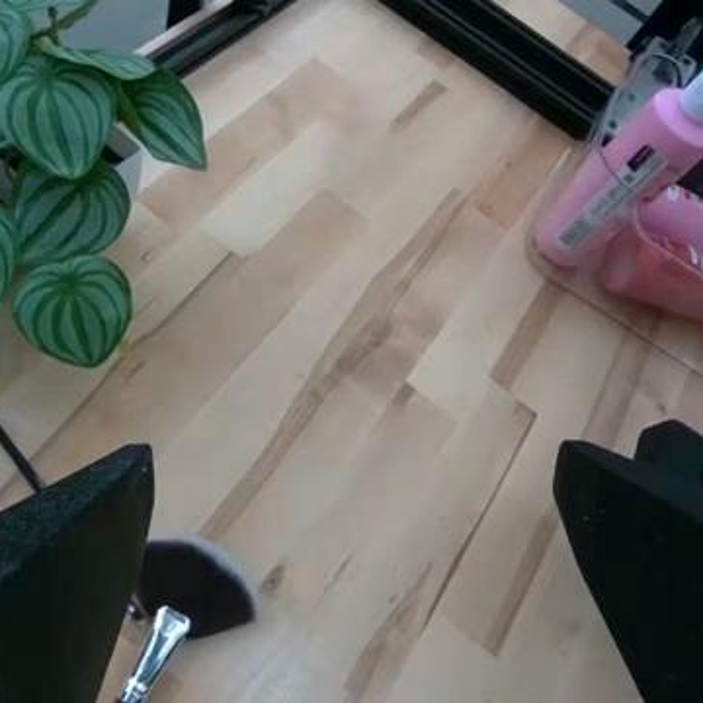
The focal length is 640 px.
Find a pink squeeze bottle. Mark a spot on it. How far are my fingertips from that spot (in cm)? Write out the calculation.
Where the fingertips would meet: pixel (357, 468), depth: about 11.0 cm
Pink squeeze bottle: pixel (668, 137), depth: about 38.2 cm
Ahead = object depth - fingertip depth = 38.2 - 11.0 = 27.2 cm
Right of the fingertips: about 21.6 cm
Down from the fingertips: about -15.3 cm
Straight-line distance = sqrt(ahead^2 + right^2 + down^2) = sqrt(27.2^2 + 21.6^2 + (-15.3)^2) = 38.0 cm
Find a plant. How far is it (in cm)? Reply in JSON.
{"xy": [4, 96], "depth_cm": 28.3}
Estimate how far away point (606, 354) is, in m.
0.470
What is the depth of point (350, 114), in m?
0.513
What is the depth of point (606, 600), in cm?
9.2
